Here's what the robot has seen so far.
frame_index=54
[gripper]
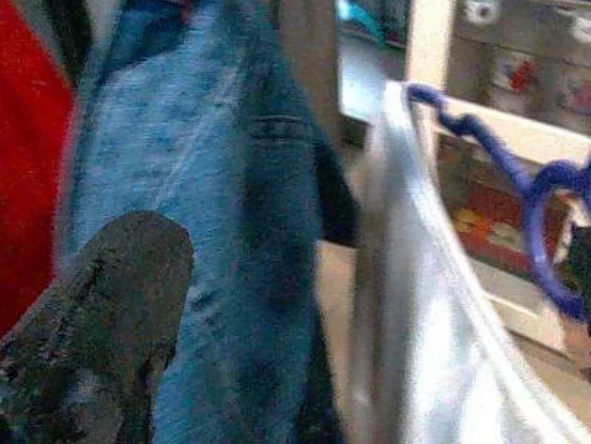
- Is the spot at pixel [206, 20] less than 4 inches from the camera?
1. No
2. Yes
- 1
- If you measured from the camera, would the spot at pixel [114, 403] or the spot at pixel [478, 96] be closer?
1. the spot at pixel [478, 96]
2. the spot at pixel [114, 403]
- 2
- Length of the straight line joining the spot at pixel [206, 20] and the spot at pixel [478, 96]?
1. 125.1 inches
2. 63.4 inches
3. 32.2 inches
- 3
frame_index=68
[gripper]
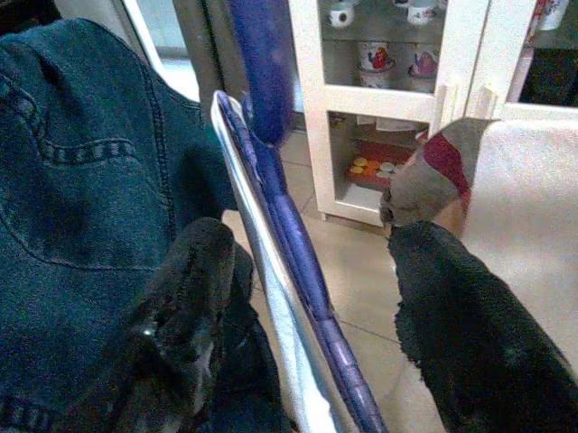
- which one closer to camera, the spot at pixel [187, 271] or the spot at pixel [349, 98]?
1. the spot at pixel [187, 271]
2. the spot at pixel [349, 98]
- 1
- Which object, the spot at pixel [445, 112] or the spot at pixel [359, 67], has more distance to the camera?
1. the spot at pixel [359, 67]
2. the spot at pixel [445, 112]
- 1
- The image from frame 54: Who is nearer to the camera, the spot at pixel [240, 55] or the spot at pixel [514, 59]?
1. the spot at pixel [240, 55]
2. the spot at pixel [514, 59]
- 1
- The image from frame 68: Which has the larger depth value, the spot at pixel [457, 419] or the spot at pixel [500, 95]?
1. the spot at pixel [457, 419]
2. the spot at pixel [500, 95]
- 2
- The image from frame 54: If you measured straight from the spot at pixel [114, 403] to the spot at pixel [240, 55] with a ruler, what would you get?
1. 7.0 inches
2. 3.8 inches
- 1
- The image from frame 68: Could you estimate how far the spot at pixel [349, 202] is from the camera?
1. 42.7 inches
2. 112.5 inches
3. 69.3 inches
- 1
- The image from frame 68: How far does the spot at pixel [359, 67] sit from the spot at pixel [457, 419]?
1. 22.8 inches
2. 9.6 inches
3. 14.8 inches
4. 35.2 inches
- 4
